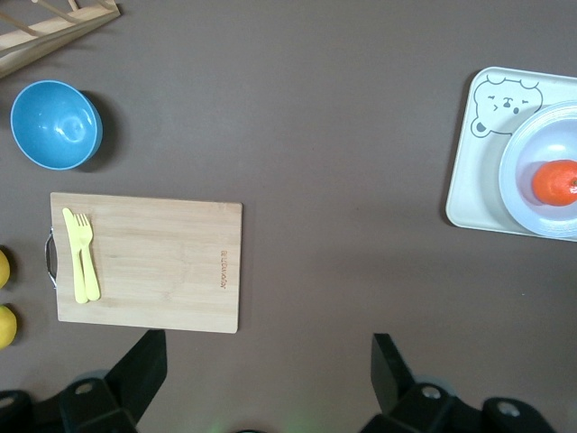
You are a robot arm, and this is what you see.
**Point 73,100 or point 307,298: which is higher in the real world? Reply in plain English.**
Point 73,100 is higher.

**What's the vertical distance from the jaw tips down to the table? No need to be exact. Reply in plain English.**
The drop is 0.45 meters.

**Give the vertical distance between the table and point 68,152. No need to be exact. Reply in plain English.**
It's 0.02 meters up.

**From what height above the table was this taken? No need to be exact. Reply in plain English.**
The camera is at 0.60 meters.

